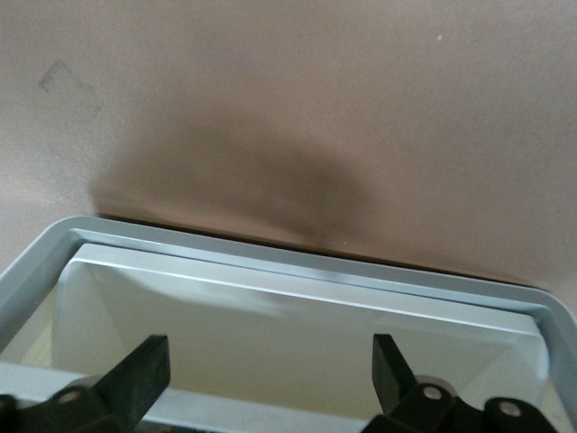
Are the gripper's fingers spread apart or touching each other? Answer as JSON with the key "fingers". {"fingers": "spread apart"}
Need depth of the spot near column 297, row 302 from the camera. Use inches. Close to 7.4 inches.
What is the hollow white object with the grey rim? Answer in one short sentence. It is an open container, like a plastic bin or box.
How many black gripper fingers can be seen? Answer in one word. Two
